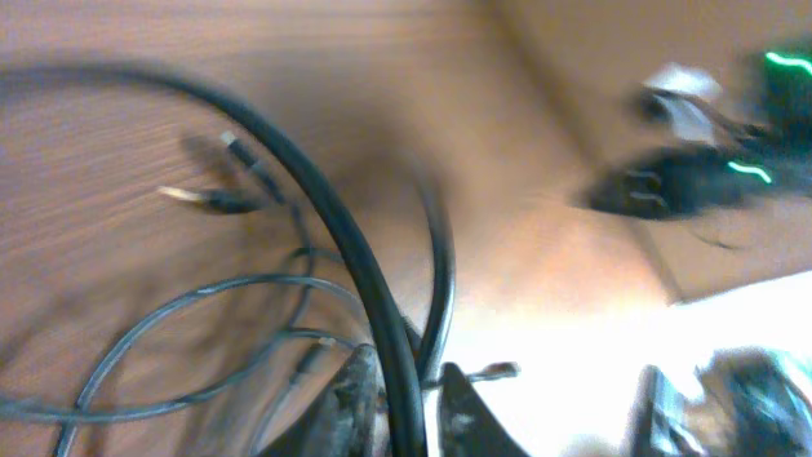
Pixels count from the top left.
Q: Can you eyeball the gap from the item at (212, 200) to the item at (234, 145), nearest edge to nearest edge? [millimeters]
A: 13 mm
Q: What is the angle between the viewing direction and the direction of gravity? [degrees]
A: 49 degrees
